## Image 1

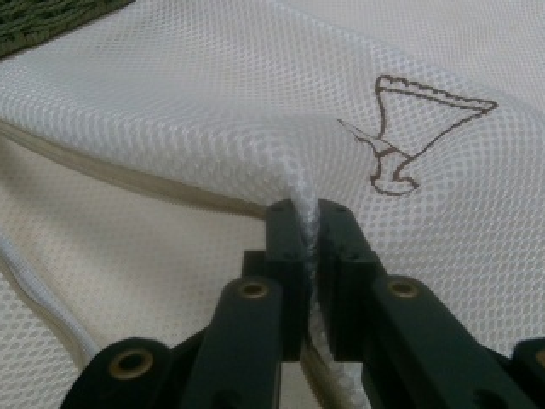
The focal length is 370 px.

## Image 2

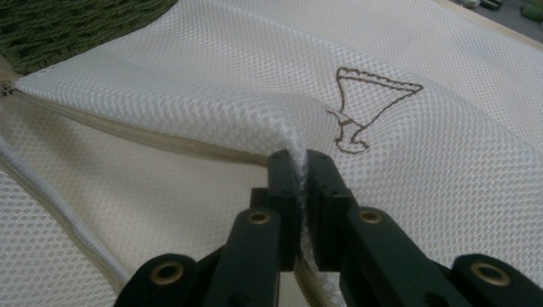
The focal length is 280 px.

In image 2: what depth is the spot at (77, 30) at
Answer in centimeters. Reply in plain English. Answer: That's 21.7 cm.
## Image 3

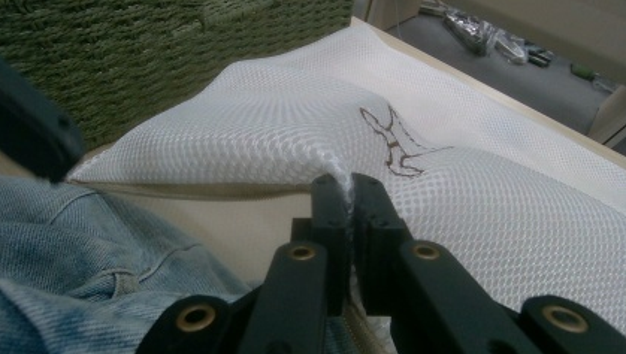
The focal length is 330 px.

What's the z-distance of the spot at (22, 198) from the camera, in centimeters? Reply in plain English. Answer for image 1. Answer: It's 17.7 cm away.
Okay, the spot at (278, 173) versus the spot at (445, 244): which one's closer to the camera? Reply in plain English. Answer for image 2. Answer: The spot at (278, 173) sits closer.
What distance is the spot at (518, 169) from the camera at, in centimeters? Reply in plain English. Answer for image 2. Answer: Somewhere near 15.1 cm.
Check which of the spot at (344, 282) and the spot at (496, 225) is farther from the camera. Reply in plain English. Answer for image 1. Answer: The spot at (496, 225) is further.
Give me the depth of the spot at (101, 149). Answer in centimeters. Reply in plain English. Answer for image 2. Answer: It's 17.0 cm away.
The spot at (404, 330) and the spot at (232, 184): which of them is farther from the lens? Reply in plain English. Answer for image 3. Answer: I think the spot at (232, 184).
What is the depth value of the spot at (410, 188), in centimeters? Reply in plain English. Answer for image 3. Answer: That's 15.8 cm.
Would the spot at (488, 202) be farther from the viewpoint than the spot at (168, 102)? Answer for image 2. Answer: yes
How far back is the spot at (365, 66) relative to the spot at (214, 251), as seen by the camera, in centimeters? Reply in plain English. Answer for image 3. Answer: Close to 17.7 cm.
